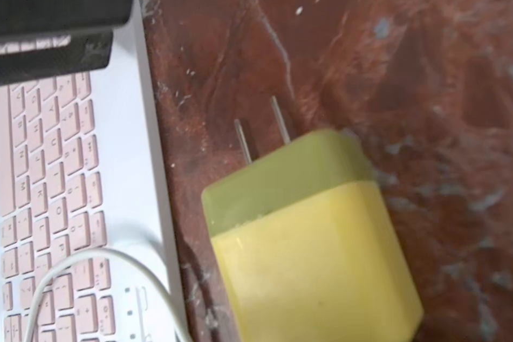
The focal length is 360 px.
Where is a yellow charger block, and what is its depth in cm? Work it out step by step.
Pixel: (324, 301)
Endpoints: (226, 288), (393, 228)
Span in pixels = √((393 − 226)² + (288 − 228)²) = 177 px
True span ≈ 4.1 cm
Depth = focal length × true span / span in pixels = 360 × 4.1 / 177 = 8.3 cm
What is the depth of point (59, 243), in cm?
17.6
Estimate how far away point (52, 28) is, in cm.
7.2
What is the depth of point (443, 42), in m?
0.091
